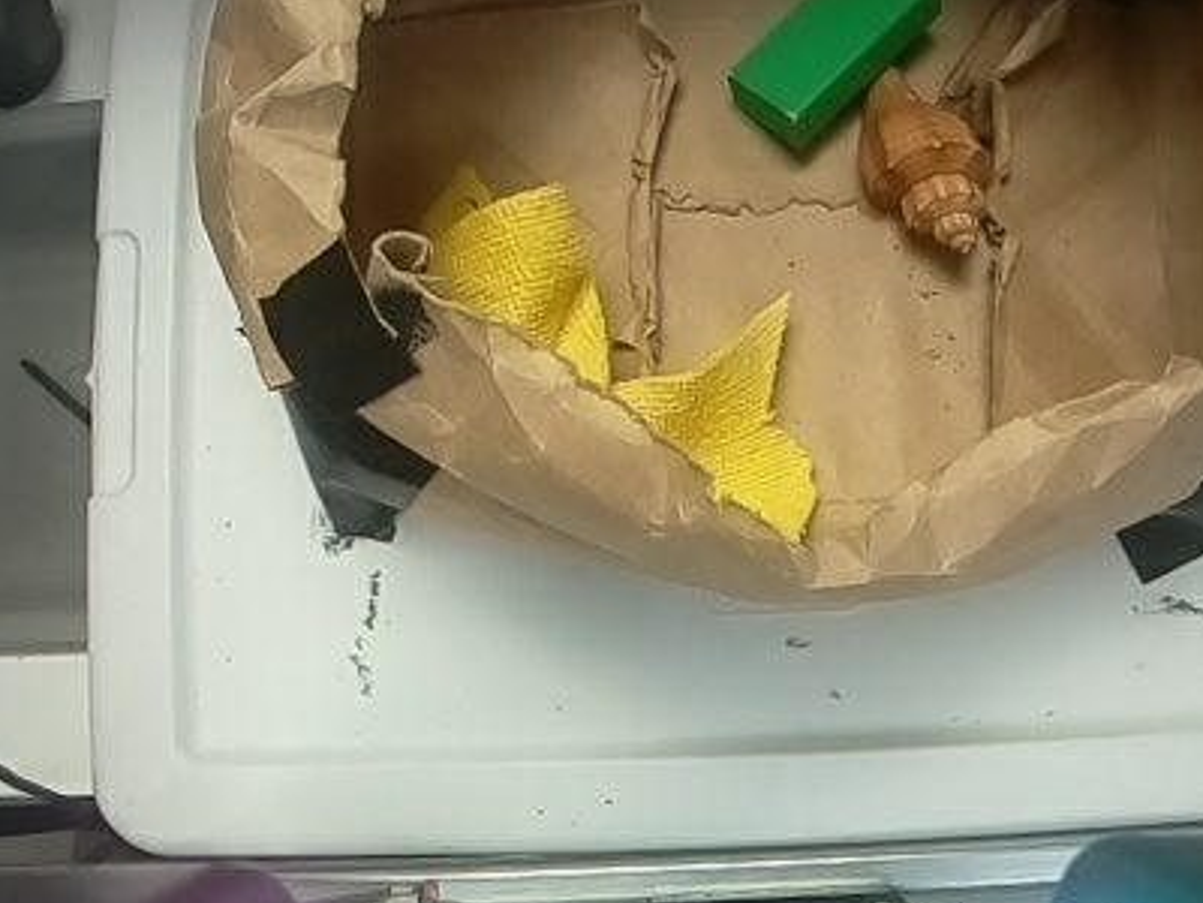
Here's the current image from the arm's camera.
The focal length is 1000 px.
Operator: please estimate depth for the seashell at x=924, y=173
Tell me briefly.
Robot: The seashell at x=924, y=173 is at a depth of 27 centimeters.
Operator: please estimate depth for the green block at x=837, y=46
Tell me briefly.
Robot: The green block at x=837, y=46 is at a depth of 28 centimeters.
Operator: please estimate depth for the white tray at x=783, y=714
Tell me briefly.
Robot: The white tray at x=783, y=714 is at a depth of 29 centimeters.
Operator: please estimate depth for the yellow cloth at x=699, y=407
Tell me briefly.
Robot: The yellow cloth at x=699, y=407 is at a depth of 26 centimeters.
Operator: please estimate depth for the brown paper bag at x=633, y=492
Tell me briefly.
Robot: The brown paper bag at x=633, y=492 is at a depth of 17 centimeters.
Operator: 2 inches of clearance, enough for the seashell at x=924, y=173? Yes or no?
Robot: Yes.
